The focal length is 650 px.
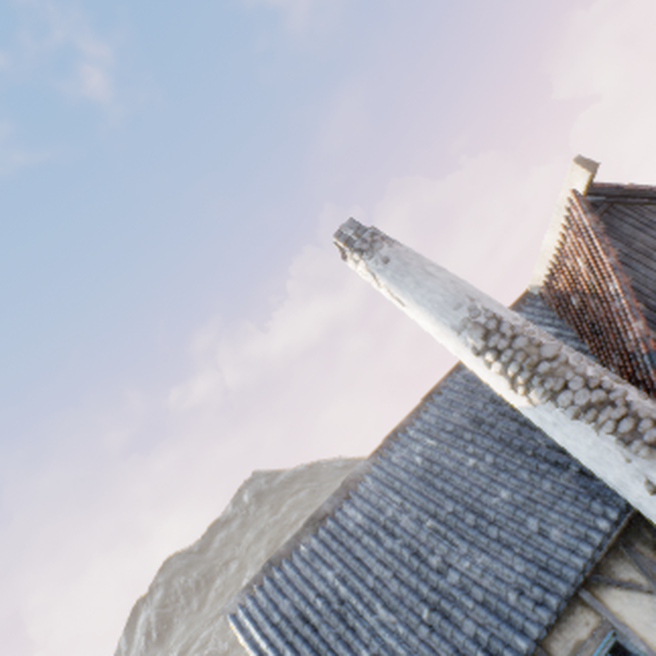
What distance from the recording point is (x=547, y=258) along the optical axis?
1165 centimetres

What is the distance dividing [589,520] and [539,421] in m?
1.25

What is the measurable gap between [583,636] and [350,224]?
590 cm

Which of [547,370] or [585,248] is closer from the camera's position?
[547,370]

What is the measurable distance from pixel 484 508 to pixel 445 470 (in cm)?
97

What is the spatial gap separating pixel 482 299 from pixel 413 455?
3.17m

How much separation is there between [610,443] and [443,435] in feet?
10.5

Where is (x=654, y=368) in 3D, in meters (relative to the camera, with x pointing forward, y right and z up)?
(8.67, 3.89, -0.39)

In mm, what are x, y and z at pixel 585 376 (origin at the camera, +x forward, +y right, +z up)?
(8518, 3038, -489)

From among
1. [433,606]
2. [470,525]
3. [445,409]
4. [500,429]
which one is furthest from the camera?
[445,409]

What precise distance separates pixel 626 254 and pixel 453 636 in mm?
5541

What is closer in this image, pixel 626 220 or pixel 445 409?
pixel 626 220

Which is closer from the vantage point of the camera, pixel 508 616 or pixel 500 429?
pixel 508 616

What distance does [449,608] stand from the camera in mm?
8789

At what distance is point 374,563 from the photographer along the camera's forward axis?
992 centimetres

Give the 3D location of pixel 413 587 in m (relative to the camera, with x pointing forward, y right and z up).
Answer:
(9.33, 1.01, -3.29)

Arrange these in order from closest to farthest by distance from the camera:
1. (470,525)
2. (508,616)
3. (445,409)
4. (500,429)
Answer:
1. (508,616)
2. (470,525)
3. (500,429)
4. (445,409)

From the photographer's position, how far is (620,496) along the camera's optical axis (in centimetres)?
872

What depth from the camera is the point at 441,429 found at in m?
11.2

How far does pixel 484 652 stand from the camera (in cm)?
812

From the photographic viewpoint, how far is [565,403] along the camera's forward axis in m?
8.47

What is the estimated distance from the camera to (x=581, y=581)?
341 inches

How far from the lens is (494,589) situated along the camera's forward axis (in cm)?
874
